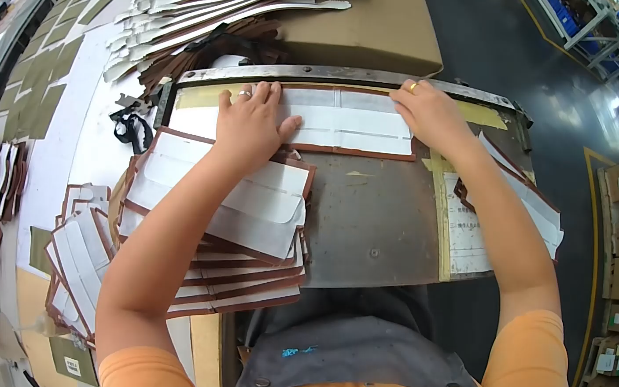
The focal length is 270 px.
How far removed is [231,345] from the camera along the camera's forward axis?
48.0 cm

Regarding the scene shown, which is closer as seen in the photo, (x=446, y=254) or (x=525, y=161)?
(x=446, y=254)

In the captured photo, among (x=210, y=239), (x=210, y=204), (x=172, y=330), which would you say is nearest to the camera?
(x=210, y=204)

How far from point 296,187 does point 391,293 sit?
315 mm

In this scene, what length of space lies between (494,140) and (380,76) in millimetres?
219

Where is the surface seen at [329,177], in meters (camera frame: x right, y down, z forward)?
(0.025, -0.021, 0.344)

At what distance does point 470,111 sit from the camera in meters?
0.38

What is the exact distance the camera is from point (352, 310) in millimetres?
462

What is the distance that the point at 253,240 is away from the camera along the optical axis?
300 millimetres

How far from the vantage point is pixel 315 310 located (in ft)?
1.50

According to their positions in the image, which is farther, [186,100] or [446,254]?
[186,100]

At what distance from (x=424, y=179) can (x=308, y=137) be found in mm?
167

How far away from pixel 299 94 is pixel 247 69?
0.299ft

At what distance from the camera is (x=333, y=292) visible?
474 mm

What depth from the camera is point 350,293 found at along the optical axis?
1.557ft

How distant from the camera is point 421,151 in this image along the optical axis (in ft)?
1.17

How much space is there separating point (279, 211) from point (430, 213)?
7.81 inches

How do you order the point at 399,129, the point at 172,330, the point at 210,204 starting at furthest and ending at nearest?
1. the point at 172,330
2. the point at 399,129
3. the point at 210,204

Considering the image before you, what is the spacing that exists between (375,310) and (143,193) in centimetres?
43.3

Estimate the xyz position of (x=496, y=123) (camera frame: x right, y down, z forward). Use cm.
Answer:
(32.5, -12.8, 37.9)

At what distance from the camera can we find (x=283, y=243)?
0.30 meters

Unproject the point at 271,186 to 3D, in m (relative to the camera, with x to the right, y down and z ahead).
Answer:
(-0.045, -0.008, 0.315)

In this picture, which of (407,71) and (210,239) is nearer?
(210,239)
